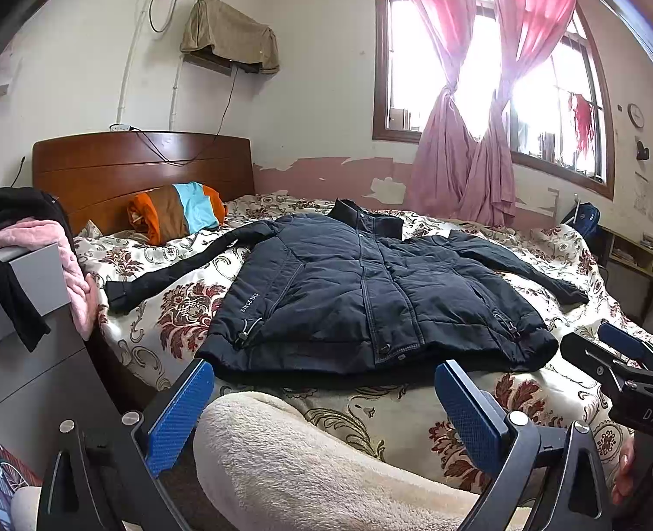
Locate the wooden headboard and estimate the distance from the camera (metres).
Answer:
(143, 166), 0.932 metres

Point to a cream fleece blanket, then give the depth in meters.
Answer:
[307, 469], 0.125 meters

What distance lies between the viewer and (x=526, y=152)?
1.173 metres

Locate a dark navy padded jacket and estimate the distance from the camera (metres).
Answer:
(372, 287), 0.386 metres

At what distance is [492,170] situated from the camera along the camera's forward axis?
3.982ft

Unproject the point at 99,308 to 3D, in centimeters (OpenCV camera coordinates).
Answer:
(-44.5, 7.3, 37.8)

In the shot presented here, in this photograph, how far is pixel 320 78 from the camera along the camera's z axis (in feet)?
4.763

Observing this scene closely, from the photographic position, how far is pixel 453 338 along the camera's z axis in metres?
0.249

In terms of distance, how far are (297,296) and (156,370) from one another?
0.241m

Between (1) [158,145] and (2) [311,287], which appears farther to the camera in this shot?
(1) [158,145]

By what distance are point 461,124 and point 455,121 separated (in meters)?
0.045

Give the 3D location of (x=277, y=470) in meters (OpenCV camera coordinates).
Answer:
(-0.030, 0.123, 0.125)

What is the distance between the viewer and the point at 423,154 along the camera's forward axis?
137.2cm

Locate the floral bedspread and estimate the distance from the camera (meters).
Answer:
(178, 313), 0.338 meters

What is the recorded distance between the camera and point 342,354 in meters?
0.271

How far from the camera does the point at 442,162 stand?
4.333ft

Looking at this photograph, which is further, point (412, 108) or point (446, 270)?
point (412, 108)

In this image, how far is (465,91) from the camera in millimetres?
1209

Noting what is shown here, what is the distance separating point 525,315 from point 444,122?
53.74 inches

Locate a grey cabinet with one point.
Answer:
(30,287)

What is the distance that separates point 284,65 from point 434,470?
2.112 meters

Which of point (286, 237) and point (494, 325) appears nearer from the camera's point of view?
point (494, 325)
